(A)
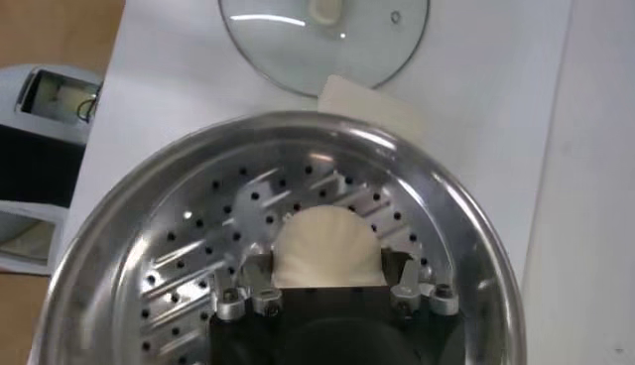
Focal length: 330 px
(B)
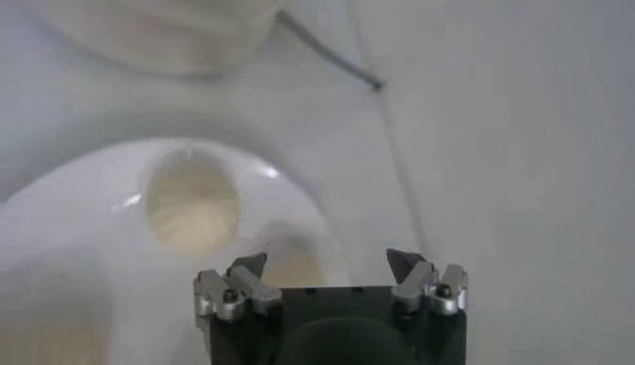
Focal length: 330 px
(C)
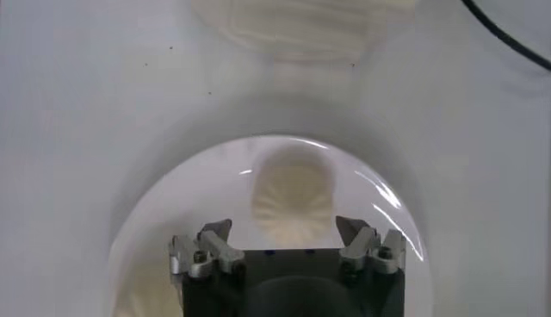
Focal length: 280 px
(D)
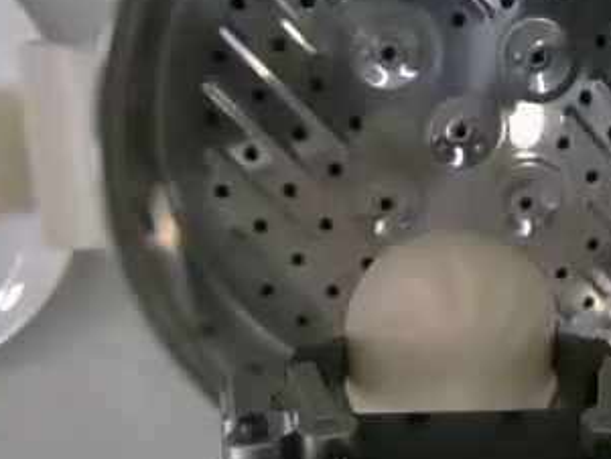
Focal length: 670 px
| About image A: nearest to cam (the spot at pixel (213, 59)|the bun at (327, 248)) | bun at (327, 248) |
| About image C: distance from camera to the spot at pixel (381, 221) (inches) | 11.4 |
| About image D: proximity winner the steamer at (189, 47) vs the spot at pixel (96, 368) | steamer at (189, 47) |
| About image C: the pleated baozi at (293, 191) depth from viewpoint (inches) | 10.9 |
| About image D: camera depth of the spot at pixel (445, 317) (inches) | 8.6 |
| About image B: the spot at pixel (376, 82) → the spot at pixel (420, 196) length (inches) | 7.2 |
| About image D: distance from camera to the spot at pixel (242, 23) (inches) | 12.0 |
